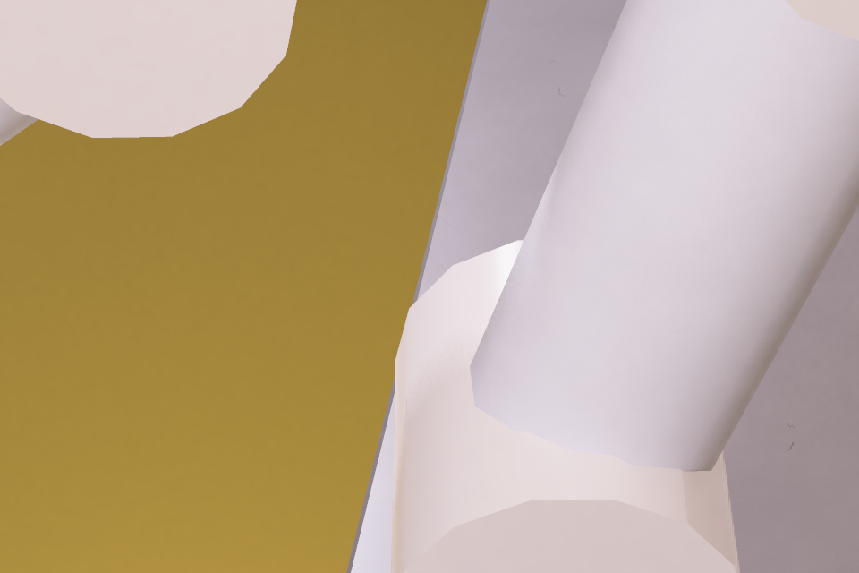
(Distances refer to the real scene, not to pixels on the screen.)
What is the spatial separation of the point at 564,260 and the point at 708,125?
0.058 meters

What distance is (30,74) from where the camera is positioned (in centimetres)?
52.5

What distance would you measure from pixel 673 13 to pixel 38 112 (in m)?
0.168

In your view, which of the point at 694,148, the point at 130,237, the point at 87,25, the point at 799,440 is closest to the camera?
the point at 694,148

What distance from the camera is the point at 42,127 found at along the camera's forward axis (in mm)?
2368

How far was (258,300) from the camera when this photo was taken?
2.139m

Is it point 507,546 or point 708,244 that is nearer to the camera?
point 708,244

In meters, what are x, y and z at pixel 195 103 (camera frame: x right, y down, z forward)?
(-0.058, -0.045, 0.531)

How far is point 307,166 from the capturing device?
2300 millimetres

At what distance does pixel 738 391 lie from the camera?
51.6 cm

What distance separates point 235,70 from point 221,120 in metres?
1.857

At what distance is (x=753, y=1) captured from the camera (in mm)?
440

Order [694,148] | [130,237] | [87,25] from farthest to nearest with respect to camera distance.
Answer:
1. [130,237]
2. [87,25]
3. [694,148]

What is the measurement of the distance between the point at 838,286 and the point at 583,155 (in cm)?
39.8

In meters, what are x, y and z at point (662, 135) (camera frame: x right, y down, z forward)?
(0.051, -0.033, 0.467)

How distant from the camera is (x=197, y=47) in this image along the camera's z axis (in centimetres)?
52.0

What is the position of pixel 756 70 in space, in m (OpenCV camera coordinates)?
(0.068, -0.045, 0.447)

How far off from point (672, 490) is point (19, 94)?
18.7 centimetres

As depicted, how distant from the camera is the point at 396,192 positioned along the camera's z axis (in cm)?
226.2

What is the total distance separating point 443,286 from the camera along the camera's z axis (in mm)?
586

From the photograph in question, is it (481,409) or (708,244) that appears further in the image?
(481,409)

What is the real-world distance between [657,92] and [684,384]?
0.252ft
